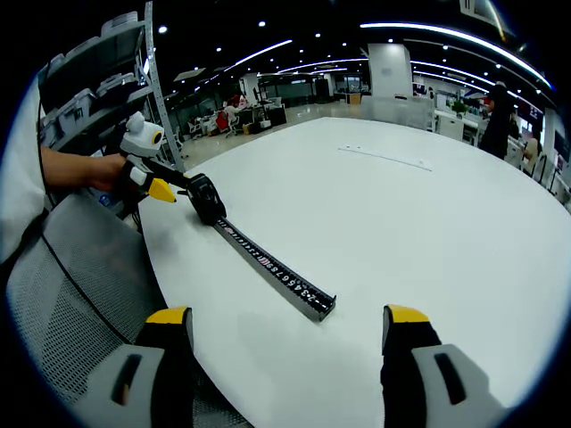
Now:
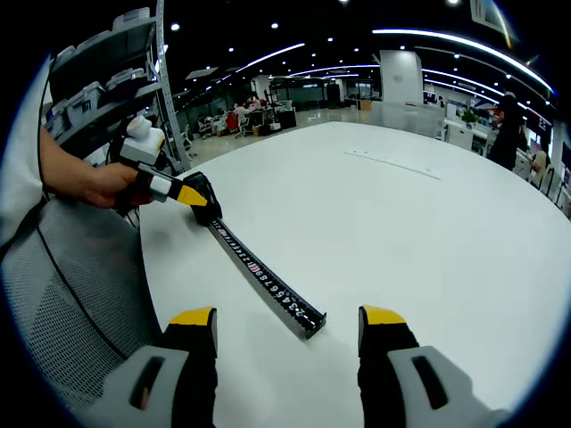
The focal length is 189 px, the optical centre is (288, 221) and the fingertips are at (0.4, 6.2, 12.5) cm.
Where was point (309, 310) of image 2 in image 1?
[320, 295]
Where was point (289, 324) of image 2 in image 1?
[302, 308]
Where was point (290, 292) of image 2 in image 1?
[301, 280]
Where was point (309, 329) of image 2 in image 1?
[322, 311]
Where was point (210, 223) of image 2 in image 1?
[215, 222]
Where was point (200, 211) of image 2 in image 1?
[204, 212]
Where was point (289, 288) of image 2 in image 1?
[299, 277]
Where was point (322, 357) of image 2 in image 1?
[333, 338]
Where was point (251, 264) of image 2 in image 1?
[261, 258]
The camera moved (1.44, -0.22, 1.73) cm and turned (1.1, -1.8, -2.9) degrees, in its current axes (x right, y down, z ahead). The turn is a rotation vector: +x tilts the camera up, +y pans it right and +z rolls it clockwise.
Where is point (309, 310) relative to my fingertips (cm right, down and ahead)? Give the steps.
In image 1: (320, 295)
Lens distortion: small
Corrected for the turn = (320, 295) rotated by (-1.1, 1.8, 2.9) degrees = (322, 301)
Disparity in x = 322 - 309 = 13 px
Pixels from centre = 322 - 288 = 34 px
Depth = (focal length * move right - pixels from centre * move ahead) / disparity = (189 * 1.44 - 34 * 1.73) / 13 = (272.16 - 58.82) / 13 = 213.34 / 13 = 16.4 cm
Right of the camera: about 2.0 cm
Down from the camera: about 8.5 cm
From the fingertips = (right, down, depth) - fingertips = (2.0, 8.5, 16.4) - (0.4, 6.2, 12.5) = (1.6, 2.3, 3.9) cm
Would the fingertips close on that exact spot? no
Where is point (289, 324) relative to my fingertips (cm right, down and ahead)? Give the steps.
In image 1: (302, 308)
Lens distortion: noticeable, but triangulation still works here
Corrected for the turn = (302, 308) rotated by (-1.1, 1.8, 2.9) degrees = (304, 313)
Disparity in x = 304 - 289 = 15 px
Pixels from centre = 304 - 288 = 16 px
Depth = (focal length * move right - pixels from centre * move ahead) / disparity = (189 * 1.44 - 16 * 1.73) / 15 = (272.16 - 27.68) / 15 = 244.48 / 15 = 16.3 cm
Right of the camera: about 0.1 cm
Down from the camera: about 9.9 cm
From the fingertips = (right, down, depth) - fingertips = (0.1, 9.9, 16.3) - (0.4, 6.2, 12.5) = (-0.3, 3.7, 3.8) cm
Would the fingertips close on that exact spot? no
